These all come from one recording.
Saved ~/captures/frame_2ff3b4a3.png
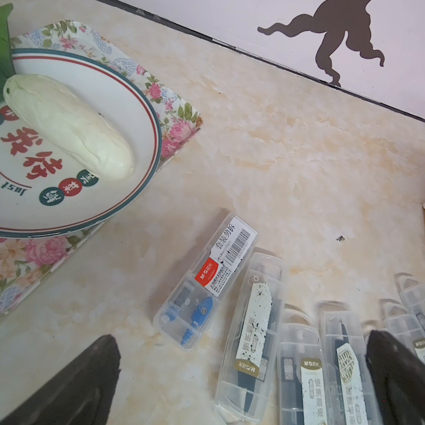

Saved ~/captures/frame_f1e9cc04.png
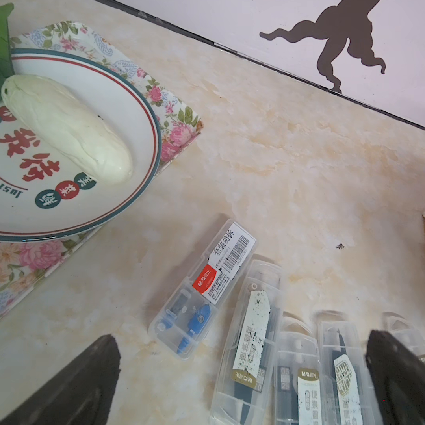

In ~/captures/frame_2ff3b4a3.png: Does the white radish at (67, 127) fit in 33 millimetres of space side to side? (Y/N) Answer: N
